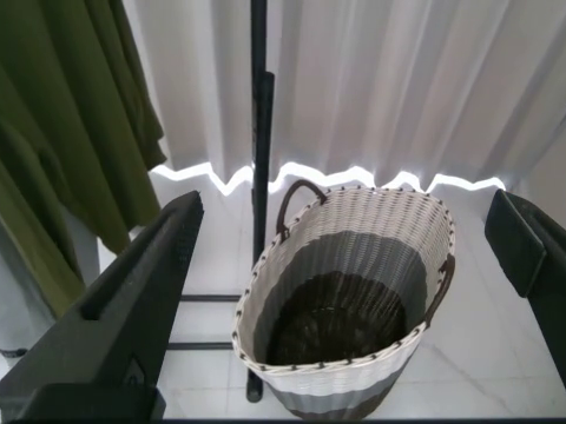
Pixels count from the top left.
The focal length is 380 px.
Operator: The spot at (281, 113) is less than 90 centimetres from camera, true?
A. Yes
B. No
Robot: B
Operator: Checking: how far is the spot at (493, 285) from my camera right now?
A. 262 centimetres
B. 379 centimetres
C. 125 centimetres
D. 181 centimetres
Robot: C
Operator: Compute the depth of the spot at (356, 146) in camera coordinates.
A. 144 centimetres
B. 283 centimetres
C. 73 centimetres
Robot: A
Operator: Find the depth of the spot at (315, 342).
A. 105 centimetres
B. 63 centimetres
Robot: A
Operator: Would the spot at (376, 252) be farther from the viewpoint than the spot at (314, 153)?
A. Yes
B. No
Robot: B
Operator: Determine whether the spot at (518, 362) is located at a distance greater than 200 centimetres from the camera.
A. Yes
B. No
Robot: B
